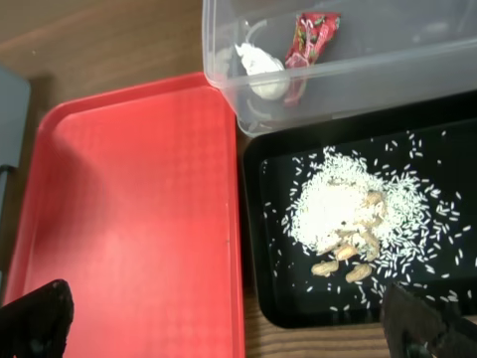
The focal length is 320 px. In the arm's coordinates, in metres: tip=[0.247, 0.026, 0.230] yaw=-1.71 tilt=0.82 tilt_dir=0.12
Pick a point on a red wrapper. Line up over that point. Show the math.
Red wrapper: pixel (316, 24)
Where the gripper would land: (291, 298)
Error right in the image ~ 0.050 m
Error up in the image ~ 0.312 m
Image right, in the arm's axes = (cos(yaw), sin(yaw)) = (cos(-1.71), sin(-1.71)) = (-0.139, -0.990)
Image up, in the arm's axes = (-sin(yaw), cos(yaw)) = (0.990, -0.139)
Move = error right * image right + error up * image up = 0.050 * (-0.139, -0.990) + 0.312 * (0.990, -0.139) = (0.302, -0.093) m
Goal = tip + move = (0.247, 0.026) + (0.302, -0.093) = (0.549, -0.067) m
Length of the move = sqrt(0.302**2 + (-0.093)**2) = 0.316 m
Lined up already (within 0.02 m)? 0.316 >= 0.02, so no
